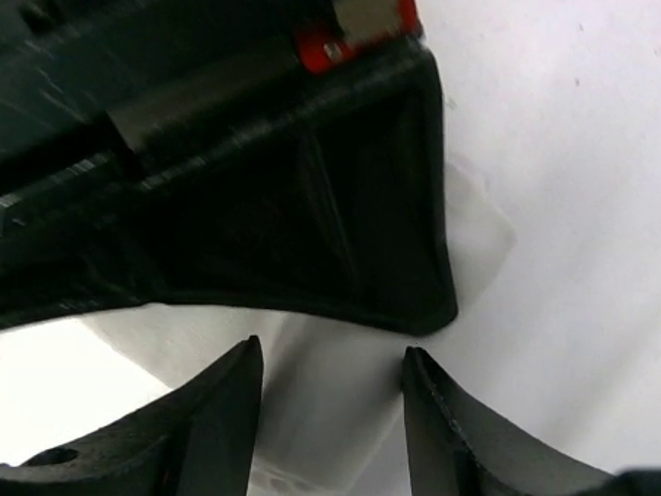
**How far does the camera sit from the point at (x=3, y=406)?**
It's roughly 168 millimetres from the lens.

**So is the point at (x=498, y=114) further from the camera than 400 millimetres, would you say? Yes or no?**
no

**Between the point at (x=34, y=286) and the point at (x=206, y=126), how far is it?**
About 40 millimetres.

